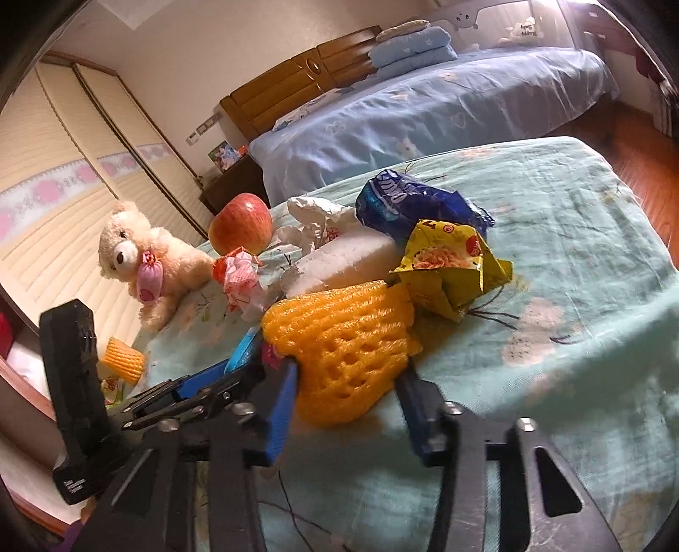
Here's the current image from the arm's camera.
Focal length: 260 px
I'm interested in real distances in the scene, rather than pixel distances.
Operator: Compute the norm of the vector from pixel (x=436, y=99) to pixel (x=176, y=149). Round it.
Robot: From pixel (x=436, y=99) to pixel (x=176, y=149) it is 239 cm.
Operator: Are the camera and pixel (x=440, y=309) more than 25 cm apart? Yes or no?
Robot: No
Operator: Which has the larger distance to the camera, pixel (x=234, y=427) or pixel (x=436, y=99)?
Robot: For pixel (x=234, y=427) versus pixel (x=436, y=99), the deeper object is pixel (x=436, y=99).
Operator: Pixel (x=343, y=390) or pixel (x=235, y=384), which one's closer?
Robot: Between pixel (x=343, y=390) and pixel (x=235, y=384), the nearer to the camera turns out to be pixel (x=343, y=390).
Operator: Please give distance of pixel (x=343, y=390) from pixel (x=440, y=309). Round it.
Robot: The 3D distance between pixel (x=343, y=390) and pixel (x=440, y=309) comes to 7 cm.
